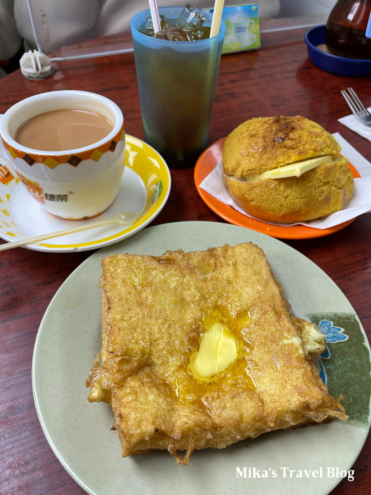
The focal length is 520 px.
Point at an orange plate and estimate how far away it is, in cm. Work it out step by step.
Position in the image: (248, 221)
Opposite edges: (194, 173), (328, 234)
Apparent span = √((328 − 194)² + (234 − 173)²) = 147 px
Actual span ≈ 12.0 cm
Distance = focal length × actual span / apparent span = 520 × 12.0 / 147 = 42.4 cm
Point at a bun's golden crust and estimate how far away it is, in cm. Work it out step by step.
Position in the image: (278, 153)
Opposite edges: (223, 149), (352, 192)
Apparent span = √((352 − 223)² + (192 − 149)²) = 136 px
Actual span ≈ 10.8 cm
Distance = focal length × actual span / apparent span = 520 × 10.8 / 136 = 41.3 cm
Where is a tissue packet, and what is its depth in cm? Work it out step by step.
Position in the image: (241, 28)
Opposite edges: (239, 50), (243, 5)
Apparent span = √((243 − 239)² + (50 − 5)²) = 45 px
Actual span ≈ 5.4 cm
Distance = focal length × actual span / apparent span = 520 × 5.4 / 45 = 62.4 cm
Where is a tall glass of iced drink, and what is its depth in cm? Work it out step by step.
Position in the image: (176, 88)
Opposite edges: (169, 7), (181, 167)
Apparent span = √((181 − 169)² + (167 − 7)²) = 160 px
Actual span ≈ 13.5 cm
Distance = focal length × actual span / apparent span = 520 × 13.5 / 160 = 43.9 cm
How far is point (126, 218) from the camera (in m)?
0.400
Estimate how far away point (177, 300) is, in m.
0.334
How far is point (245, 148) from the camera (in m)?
0.420
